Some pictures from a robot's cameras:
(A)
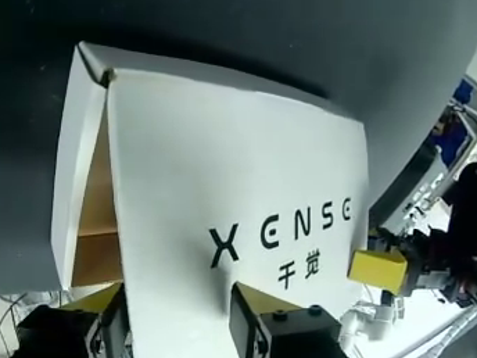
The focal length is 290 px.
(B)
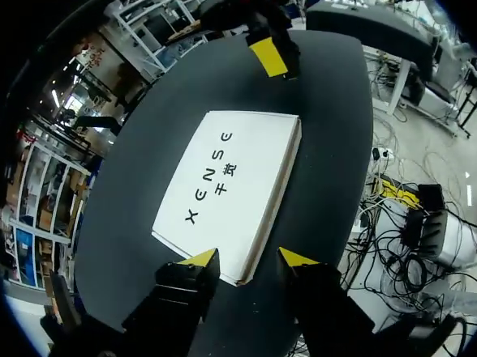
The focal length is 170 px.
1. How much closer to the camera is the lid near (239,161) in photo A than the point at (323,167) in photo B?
6 cm
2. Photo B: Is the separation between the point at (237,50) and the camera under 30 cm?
nope
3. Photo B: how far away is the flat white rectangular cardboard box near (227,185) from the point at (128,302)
33 cm
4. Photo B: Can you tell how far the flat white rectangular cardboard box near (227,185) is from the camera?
19 cm
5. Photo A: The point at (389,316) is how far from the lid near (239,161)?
143 cm
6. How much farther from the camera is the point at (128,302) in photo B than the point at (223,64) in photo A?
7 cm
